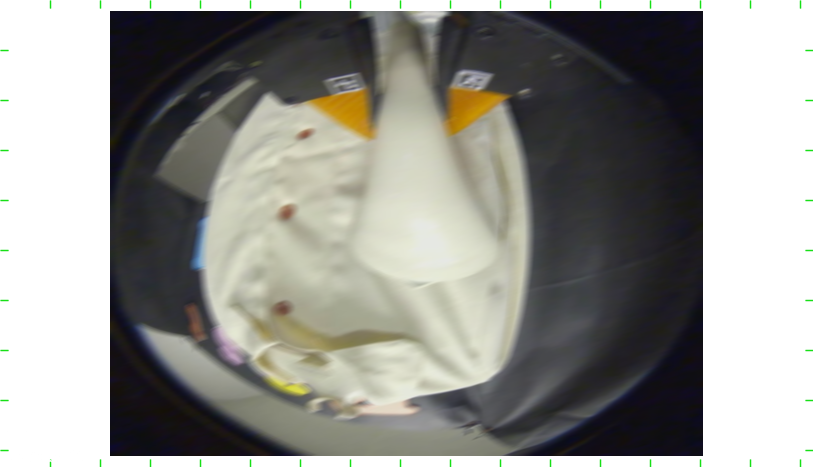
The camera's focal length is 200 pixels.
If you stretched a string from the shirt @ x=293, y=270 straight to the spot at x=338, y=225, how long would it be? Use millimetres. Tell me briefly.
62 mm

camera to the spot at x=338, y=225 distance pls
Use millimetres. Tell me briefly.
Around 156 mm.

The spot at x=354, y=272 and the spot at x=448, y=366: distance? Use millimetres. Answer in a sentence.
I get 136 mm.

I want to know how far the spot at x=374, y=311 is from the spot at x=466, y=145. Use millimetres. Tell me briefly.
Roughly 192 mm.

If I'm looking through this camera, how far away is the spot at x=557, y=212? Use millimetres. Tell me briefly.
Close to 242 mm.

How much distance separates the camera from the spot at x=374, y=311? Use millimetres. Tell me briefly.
149 mm, roughly.

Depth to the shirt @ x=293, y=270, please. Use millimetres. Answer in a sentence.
I'd say 149 mm.

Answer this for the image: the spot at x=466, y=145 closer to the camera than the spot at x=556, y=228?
Yes.

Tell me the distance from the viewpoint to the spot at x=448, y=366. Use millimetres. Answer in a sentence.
It's roughly 145 mm from the lens.

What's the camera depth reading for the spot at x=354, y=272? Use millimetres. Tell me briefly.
150 mm.

